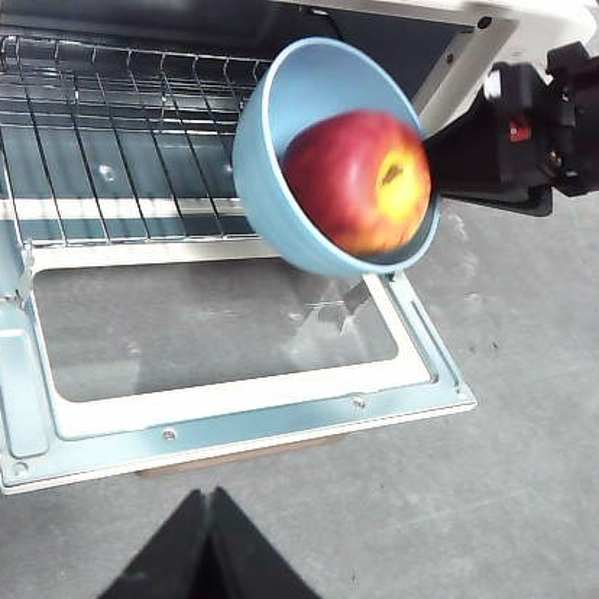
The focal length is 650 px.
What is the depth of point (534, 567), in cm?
42.1
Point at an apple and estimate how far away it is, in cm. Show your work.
Position in the image: (358, 170)
Opposite edges: (338, 116), (384, 252)
Apparent span = sqrt((384 - 338)**2 + (252 - 116)**2) = 144 px
Real span ~ 7.7 cm
Distance from the camera = focal length * real span / apparent span = 650 * 7.7 / 144 = 34.8 cm
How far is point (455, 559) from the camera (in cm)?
40.7
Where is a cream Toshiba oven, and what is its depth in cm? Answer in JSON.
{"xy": [148, 336], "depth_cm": 42.5}
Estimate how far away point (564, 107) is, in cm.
30.8
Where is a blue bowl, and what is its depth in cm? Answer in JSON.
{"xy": [319, 78], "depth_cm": 37.7}
